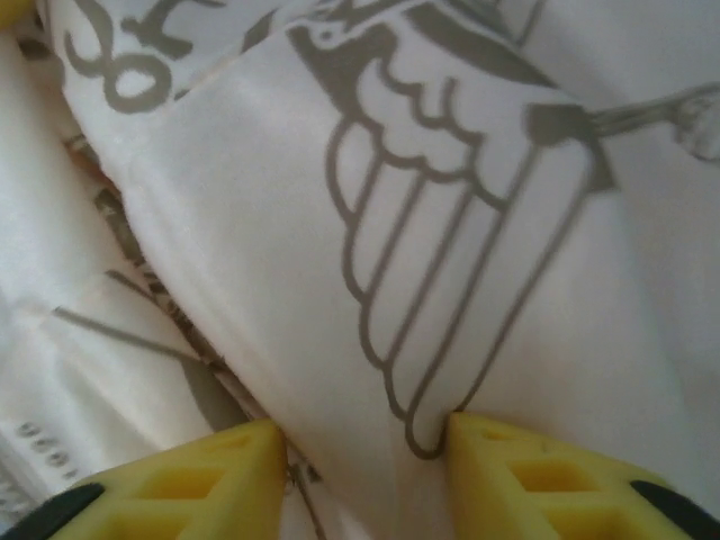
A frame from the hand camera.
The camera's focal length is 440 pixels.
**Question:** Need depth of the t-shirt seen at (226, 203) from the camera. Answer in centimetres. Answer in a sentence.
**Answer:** The depth of the t-shirt seen at (226, 203) is 7.8 centimeters.

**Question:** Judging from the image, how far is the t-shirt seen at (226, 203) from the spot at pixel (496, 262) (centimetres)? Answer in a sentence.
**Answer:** A string stretched from the t-shirt seen at (226, 203) to the spot at pixel (496, 262) would measure 5.1 centimeters.

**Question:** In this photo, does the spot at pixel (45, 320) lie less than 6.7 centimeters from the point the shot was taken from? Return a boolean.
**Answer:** false

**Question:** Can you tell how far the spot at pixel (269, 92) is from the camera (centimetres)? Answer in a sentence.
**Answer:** Looking through the camera, the spot at pixel (269, 92) is about 7.6 centimeters away.

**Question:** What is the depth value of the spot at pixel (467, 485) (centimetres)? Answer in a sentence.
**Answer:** The camera sees the spot at pixel (467, 485) at a depth of 7.7 centimeters.

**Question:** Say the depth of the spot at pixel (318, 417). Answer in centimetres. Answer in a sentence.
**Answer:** From the viewpoint of this photo, the spot at pixel (318, 417) is 8.6 centimeters away.

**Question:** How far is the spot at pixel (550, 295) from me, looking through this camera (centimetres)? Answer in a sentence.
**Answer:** As far as I can tell, the spot at pixel (550, 295) is 8.7 centimeters from the camera.

